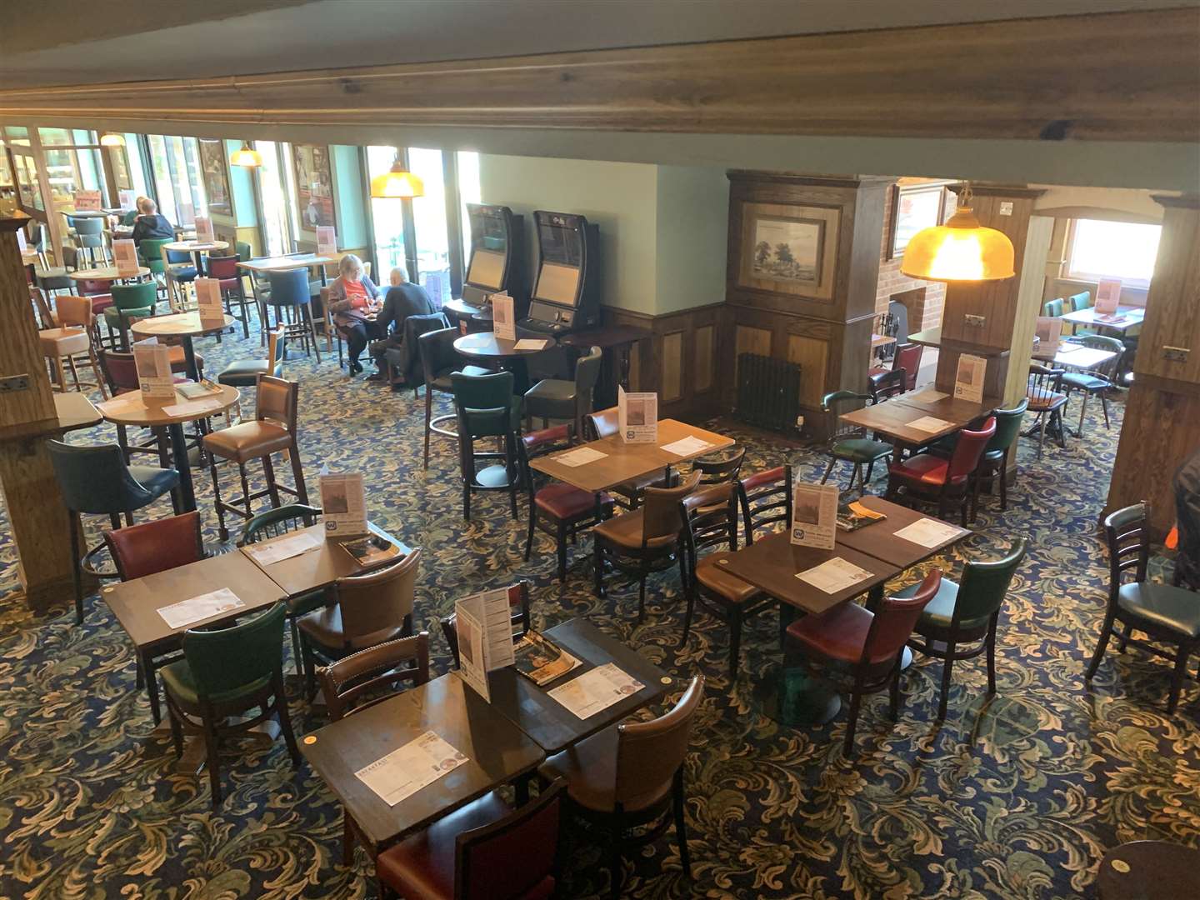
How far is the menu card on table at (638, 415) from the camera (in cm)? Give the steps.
Endpoints: (638, 392), (638, 443)
Real span ≈ 32.7 cm
Span in the image = 443 − 392 = 51 px
Focal length ≈ 870 px
Depth = focal length × real span / span in the image = 870 × 32.7 / 51 = 557.8 cm
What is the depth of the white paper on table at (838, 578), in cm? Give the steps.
Endpoints: (796, 575), (872, 574)
Real span ≈ 35.5 cm
Span in the image = √((872 − 796)² + (575 − 574)²) = 76 px
Depth = focal length × real span / span in the image = 870 × 35.5 / 76 = 406.4 cm
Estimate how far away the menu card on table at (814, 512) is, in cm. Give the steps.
Endpoints: (814, 482), (814, 548)
Real span ≈ 32.3 cm
Span in the image = 548 − 482 = 66 px
Depth = focal length × real span / span in the image = 870 × 32.3 / 66 = 425.8 cm
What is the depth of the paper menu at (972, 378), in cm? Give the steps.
Endpoints: (973, 354), (967, 401)
Real span ≈ 34.6 cm
Span in the image = √((973 − 967)² + (401 − 354)²) = 47 px
Depth = focal length × real span / span in the image = 870 × 34.6 / 47 = 640.5 cm
